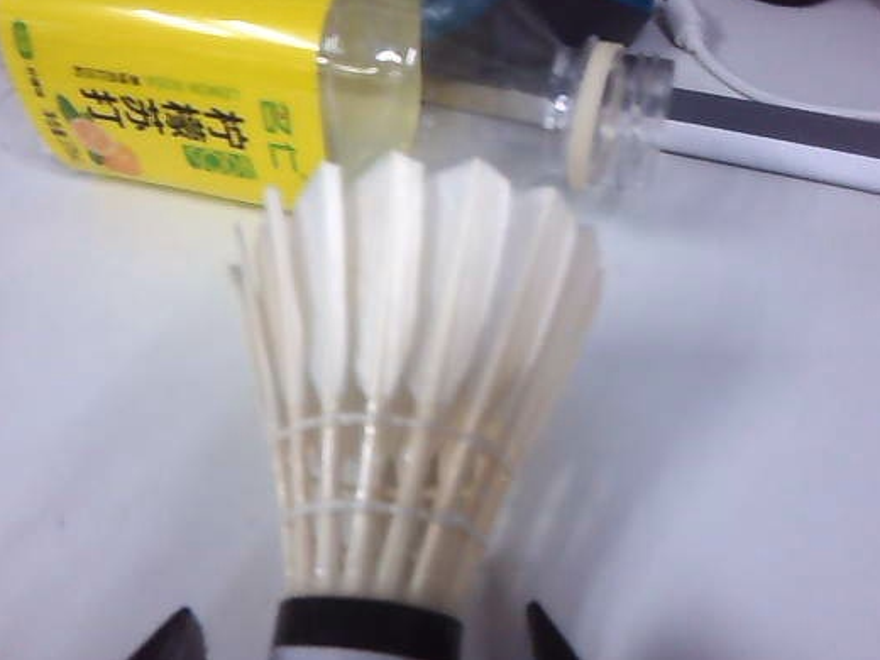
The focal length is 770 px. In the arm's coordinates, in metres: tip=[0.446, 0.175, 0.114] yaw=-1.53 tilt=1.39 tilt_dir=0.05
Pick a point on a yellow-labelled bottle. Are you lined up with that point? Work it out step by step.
Yellow-labelled bottle: pixel (193, 56)
Spot straight below the gripper: (367, 615)
Gap right in the image ≈ -0.045 m
Gap up in the image ≈ 0.112 m
Image right, in the arm's axes = (cos(yaw), sin(yaw)) = (cos(-1.53), sin(-1.53)) = (0.041, -0.999)
Image up, in the arm's axes = (-sin(yaw), cos(yaw)) = (0.999, 0.041)
Move = gap right · image right + gap up · image up = -0.045 · (0.041, -0.999) + 0.112 · (0.999, 0.041) = (0.110, 0.050) m
Goal = tip + move = (0.446, 0.175) + (0.110, 0.050) = (0.556, 0.225) m
Distance to move = √(0.110² + 0.050²) = 0.121 m
Lined up (within 0.02 m)? 0.121 ≥ 0.02, so no
